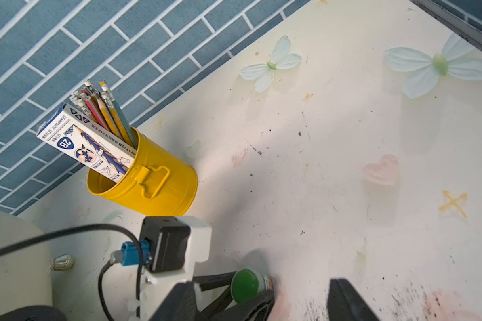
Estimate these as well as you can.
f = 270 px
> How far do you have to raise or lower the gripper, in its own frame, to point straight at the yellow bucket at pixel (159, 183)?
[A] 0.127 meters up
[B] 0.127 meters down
B
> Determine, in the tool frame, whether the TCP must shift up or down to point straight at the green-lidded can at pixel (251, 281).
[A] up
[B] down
B
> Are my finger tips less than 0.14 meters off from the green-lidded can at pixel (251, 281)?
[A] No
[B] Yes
A
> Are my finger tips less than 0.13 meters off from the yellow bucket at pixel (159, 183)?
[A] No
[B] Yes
A
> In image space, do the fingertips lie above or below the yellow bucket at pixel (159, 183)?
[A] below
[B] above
A
